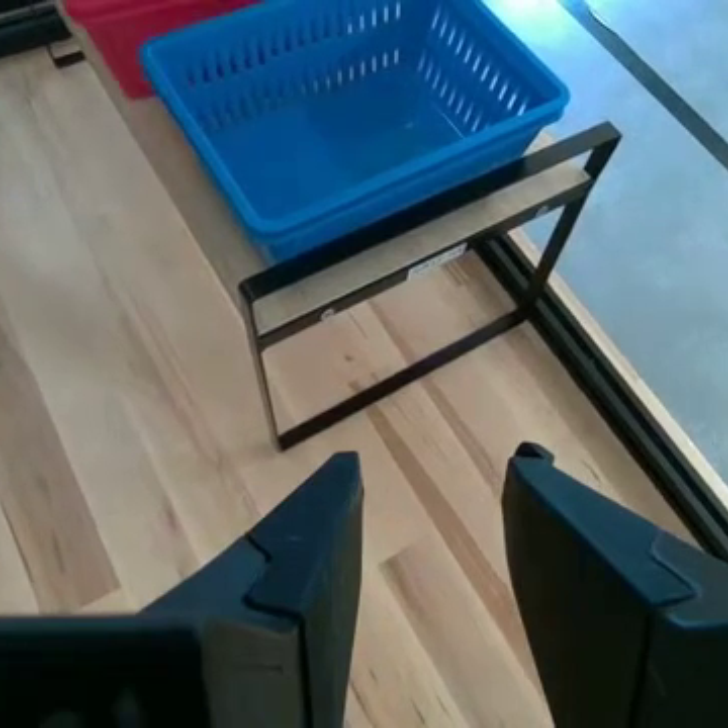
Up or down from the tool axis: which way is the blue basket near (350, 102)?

up

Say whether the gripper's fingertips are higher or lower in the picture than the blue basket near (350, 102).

lower

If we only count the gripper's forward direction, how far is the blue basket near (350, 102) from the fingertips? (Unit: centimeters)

28.5

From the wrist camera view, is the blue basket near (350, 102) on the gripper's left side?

yep

